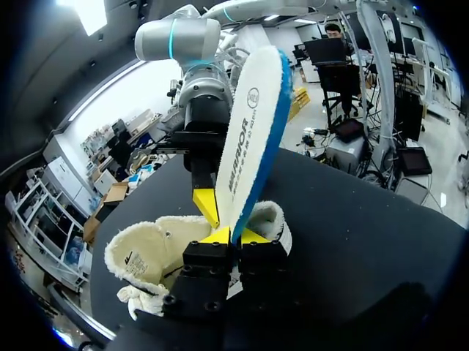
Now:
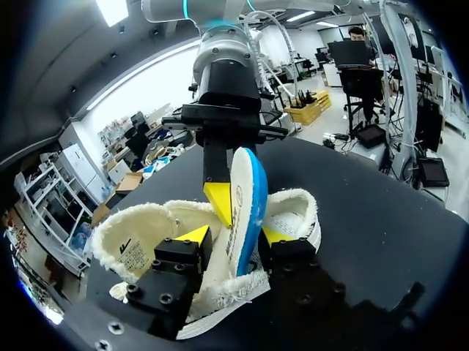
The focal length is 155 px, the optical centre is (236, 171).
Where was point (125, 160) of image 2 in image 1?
[109, 170]
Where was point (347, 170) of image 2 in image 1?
[314, 174]
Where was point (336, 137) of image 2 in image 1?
[315, 133]
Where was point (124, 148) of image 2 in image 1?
[107, 157]
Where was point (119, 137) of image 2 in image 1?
[101, 146]
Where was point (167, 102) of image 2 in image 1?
[147, 108]
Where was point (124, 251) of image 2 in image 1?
[128, 262]
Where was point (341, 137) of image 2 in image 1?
[320, 132]
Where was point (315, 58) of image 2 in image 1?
[293, 55]
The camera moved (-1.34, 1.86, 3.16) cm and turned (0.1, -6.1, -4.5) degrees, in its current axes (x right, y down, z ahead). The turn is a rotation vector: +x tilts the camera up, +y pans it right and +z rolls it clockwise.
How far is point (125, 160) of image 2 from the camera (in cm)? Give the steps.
Same point in image 1: (109, 170)
Lens distortion: too large to triangulate
Depth by eye ≈ 342.5 cm
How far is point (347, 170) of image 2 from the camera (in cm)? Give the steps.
Same point in image 1: (314, 174)
Lens distortion: too large to triangulate
Depth by eye ≈ 18.6 cm
